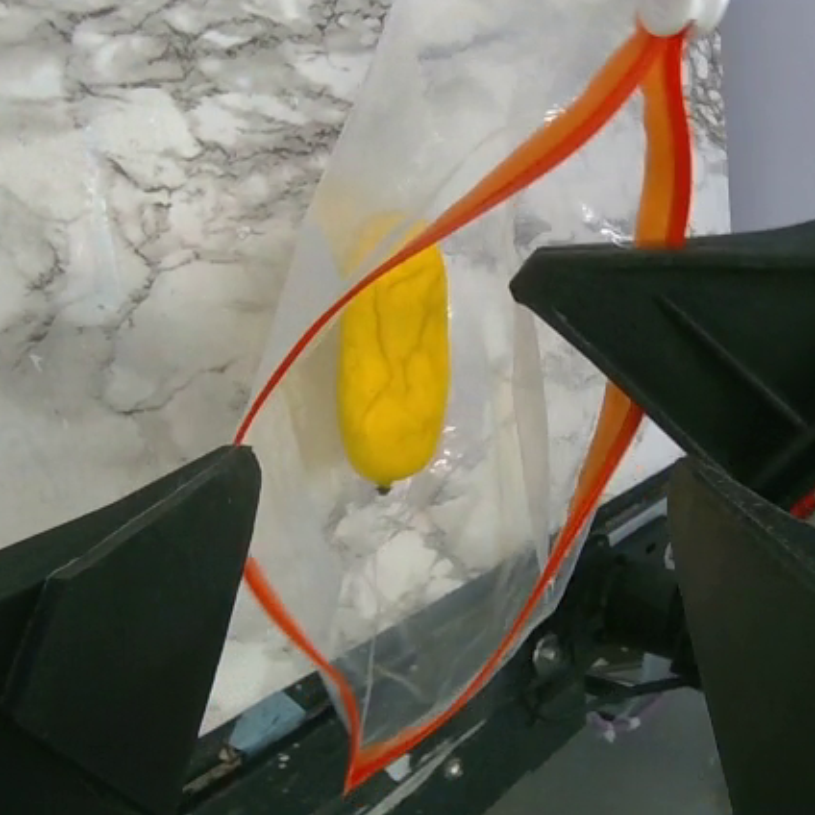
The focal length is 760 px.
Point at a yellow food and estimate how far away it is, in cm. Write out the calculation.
Pixel: (395, 325)
Edges: (339, 368), (448, 368)
Apparent size = 448 - 339 = 109 px
Actual size ≈ 4.8 cm
Depth = focal length × actual size / apparent size = 760 × 4.8 / 109 = 33.5 cm
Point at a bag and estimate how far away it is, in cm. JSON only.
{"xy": [485, 487], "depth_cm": 46.5}
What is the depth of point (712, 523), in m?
0.119
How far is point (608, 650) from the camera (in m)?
0.551
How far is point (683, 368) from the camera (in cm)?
19.0
